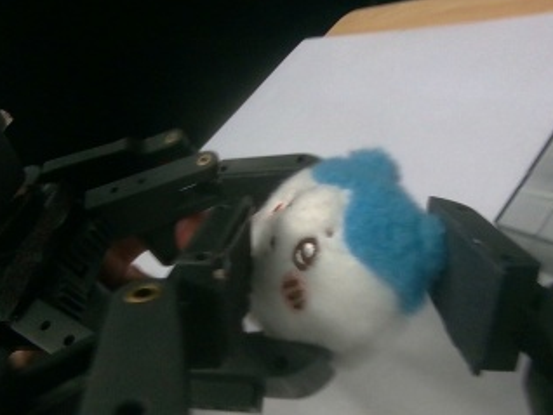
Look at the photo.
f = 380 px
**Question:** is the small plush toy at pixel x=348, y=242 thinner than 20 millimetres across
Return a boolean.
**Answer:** false

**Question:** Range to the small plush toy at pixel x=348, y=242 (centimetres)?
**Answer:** approximately 8.7 centimetres

